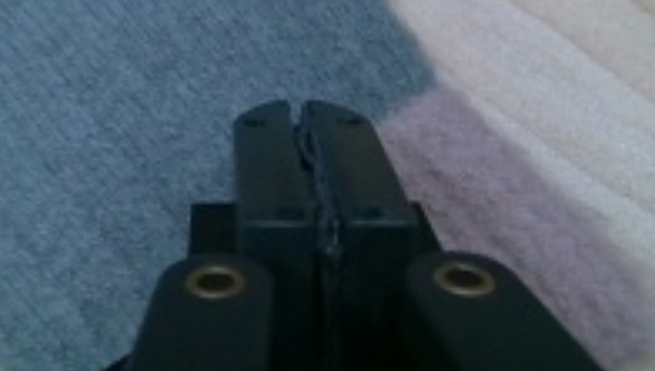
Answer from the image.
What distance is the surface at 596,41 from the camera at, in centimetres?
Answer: approx. 14.1 cm
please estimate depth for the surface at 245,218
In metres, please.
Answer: approx. 0.076 m
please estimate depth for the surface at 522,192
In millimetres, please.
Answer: approx. 135 mm
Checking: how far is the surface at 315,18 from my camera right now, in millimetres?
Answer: approx. 134 mm
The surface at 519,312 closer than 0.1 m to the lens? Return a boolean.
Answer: true
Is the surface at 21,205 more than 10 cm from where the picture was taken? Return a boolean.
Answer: true
